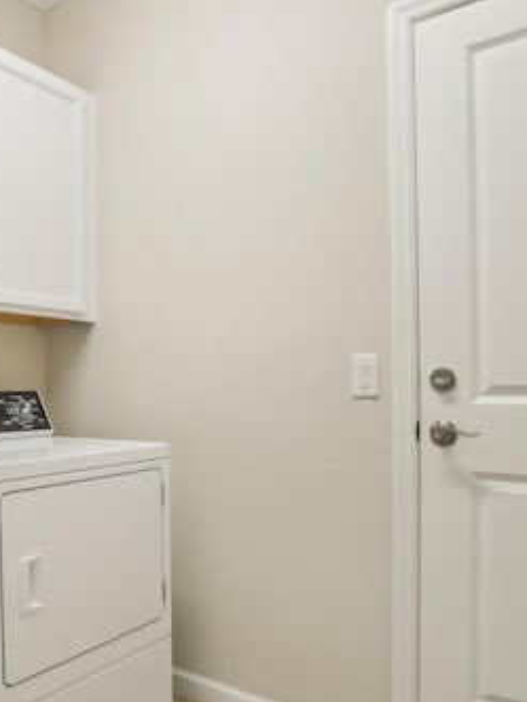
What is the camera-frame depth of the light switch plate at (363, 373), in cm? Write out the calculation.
Edges: (365, 352), (365, 399)
True span across the line of sight: about 12.9 cm
Span in the image = 399 - 352 = 47 px
Focal length: about 630 px
Depth = focal length * true span / span in the image = 630 * 12.9 / 47 = 172.9 cm
